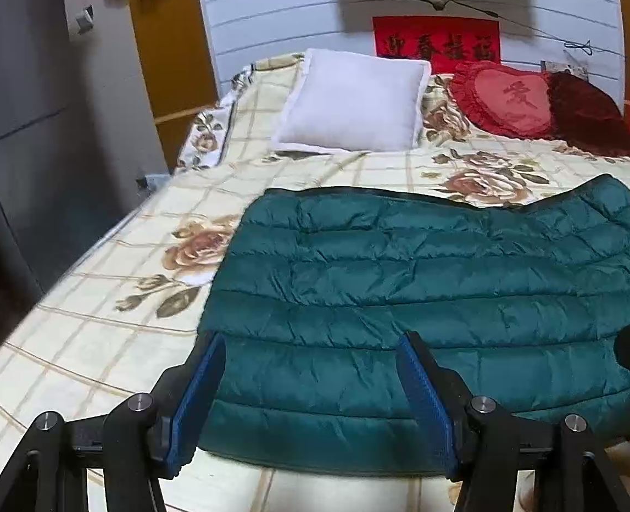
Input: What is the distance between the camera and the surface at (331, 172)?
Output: About 0.703 metres
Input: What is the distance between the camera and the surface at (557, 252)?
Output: About 0.251 metres
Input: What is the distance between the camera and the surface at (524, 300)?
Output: About 0.202 metres
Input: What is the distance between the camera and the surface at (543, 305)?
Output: About 0.196 metres
